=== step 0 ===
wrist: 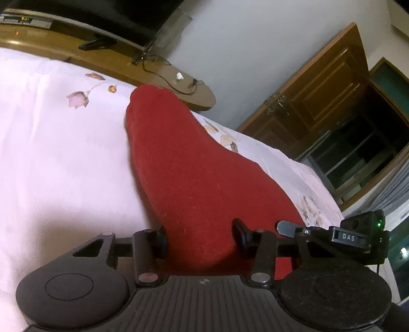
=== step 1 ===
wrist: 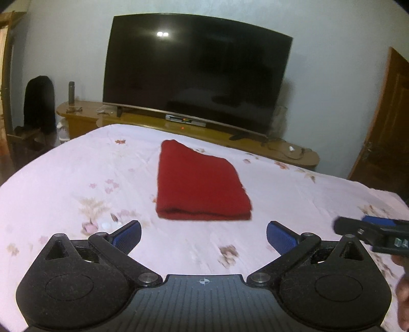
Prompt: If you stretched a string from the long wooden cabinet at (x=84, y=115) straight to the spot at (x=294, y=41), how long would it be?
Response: About 65.3 inches

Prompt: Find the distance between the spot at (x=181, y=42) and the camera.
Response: About 37.9 inches

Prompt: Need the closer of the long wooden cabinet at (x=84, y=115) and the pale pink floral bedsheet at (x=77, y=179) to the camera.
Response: The pale pink floral bedsheet

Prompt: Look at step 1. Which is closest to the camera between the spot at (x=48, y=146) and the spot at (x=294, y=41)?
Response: The spot at (x=294, y=41)

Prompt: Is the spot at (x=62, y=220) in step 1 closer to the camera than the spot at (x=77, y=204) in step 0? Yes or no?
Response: No

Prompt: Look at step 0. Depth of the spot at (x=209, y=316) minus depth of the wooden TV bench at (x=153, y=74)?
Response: About -23.5 inches

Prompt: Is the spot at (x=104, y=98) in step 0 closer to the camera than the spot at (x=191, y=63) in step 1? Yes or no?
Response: Yes

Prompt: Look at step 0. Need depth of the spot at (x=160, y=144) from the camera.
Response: About 6.3 inches

